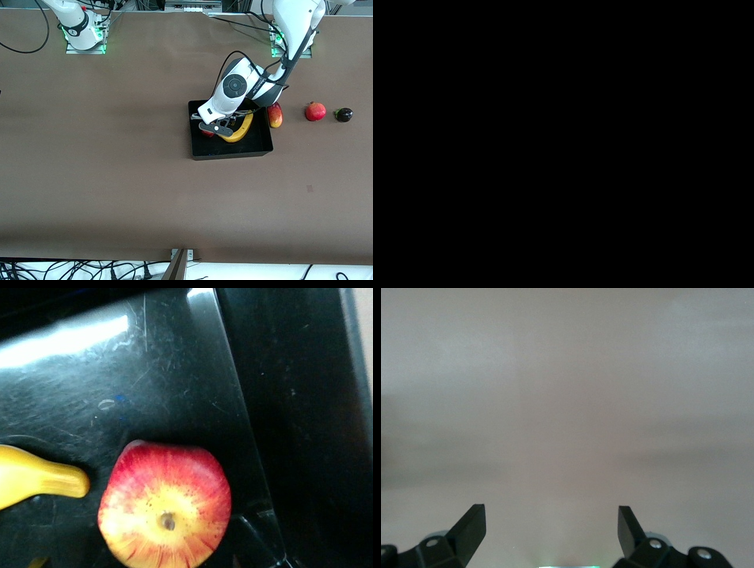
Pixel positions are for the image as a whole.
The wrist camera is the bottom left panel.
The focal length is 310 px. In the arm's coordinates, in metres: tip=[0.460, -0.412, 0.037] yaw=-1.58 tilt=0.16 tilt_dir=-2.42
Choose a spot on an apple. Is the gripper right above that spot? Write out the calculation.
Apple: at (165, 508)
Where the gripper would land: (141, 523)
Gap right in the image ~ 0.010 m
Gap up in the image ~ 0.037 m
Image right, in the arm's axes = (cos(yaw), sin(yaw)) = (cos(-1.58), sin(-1.58)) = (-0.009, -1.000)
Image up, in the arm's axes = (-sin(yaw), cos(yaw)) = (1.000, -0.009)
Move = gap right * image right + gap up * image up = 0.010 * (-0.009, -1.000) + 0.037 * (1.000, -0.009) = (0.037, -0.010) m
Goal = tip + move = (0.460, -0.412) + (0.037, -0.010) = (0.497, -0.422) m
Distance to move = sqrt(0.037**2 + (-0.010)**2) = 0.038 m
Lined up (within 0.02 m)? 0.038 >= 0.02, so no
